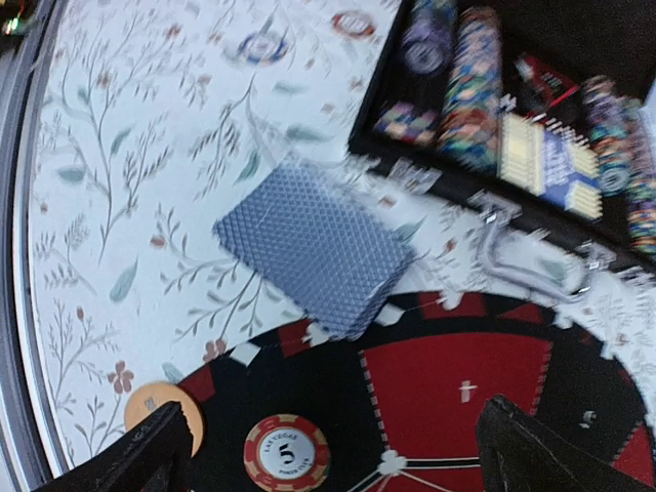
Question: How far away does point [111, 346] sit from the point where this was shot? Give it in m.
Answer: 0.174 m, roughly.

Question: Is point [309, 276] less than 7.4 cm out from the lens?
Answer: No

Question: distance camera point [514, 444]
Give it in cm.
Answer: Estimated at 7.4 cm.

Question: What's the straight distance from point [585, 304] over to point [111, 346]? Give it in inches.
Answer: 12.9 in or so.

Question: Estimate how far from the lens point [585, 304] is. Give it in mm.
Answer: About 214 mm.

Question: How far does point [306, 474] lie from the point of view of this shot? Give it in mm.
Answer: Approximately 141 mm.

